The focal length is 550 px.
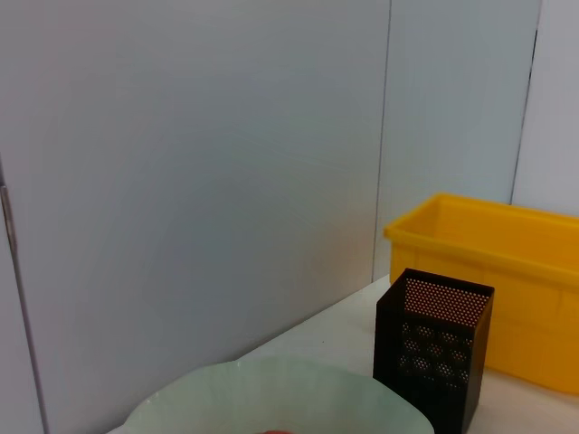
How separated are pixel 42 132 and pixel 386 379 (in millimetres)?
305

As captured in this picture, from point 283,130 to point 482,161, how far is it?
44.5 cm

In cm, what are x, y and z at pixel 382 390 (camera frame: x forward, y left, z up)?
(40.3, -7.2, -12.4)

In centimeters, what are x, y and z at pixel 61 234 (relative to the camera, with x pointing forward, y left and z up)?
(38.2, 15.2, -1.1)

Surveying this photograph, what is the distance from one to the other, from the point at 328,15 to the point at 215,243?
238mm

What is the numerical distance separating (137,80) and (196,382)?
0.228 m

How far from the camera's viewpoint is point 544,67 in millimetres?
877

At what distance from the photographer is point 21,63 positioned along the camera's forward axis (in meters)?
0.337

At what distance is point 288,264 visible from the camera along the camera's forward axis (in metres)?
0.561

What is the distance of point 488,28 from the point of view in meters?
0.751

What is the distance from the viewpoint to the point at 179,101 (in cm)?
42.3

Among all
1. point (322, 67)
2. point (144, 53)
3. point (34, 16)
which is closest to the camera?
point (34, 16)

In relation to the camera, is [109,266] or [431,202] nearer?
[109,266]

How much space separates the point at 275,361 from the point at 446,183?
0.437 m

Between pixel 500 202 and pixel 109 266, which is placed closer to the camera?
pixel 109 266

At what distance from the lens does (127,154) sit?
401 millimetres

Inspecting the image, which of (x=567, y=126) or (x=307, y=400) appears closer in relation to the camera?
(x=307, y=400)

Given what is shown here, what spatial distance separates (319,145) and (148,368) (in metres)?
0.264

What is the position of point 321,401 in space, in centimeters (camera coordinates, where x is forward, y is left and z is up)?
(42.0, -2.9, -13.9)

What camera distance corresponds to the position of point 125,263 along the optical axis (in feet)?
1.387

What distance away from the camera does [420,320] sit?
40.1 centimetres

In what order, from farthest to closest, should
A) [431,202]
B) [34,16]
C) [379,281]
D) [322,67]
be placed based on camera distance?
[379,281], [431,202], [322,67], [34,16]

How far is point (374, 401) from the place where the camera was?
1.320 feet
